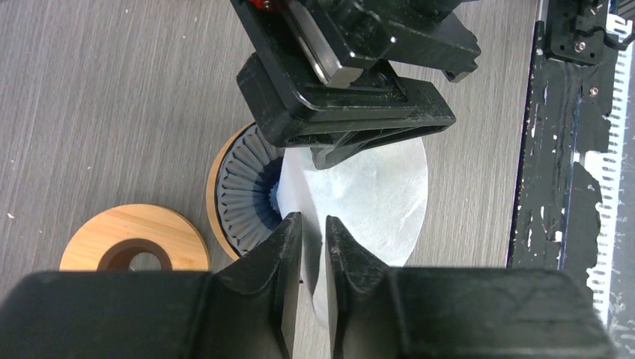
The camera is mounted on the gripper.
the spot at pixel [167, 182] depth from viewpoint: 306mm.
the spot at pixel [375, 229] vs the spot at pixel [334, 92] depth delta: 97mm.
the spot at pixel [334, 92] → the spot at pixel [375, 229] length: 112mm.
farther one between the spot at pixel [553, 247] and the spot at pixel [129, 246]: The spot at pixel [553, 247].
distance camera to the spot at pixel [179, 73]: 314mm.
depth reading for the spot at pixel [603, 241]: 371mm.
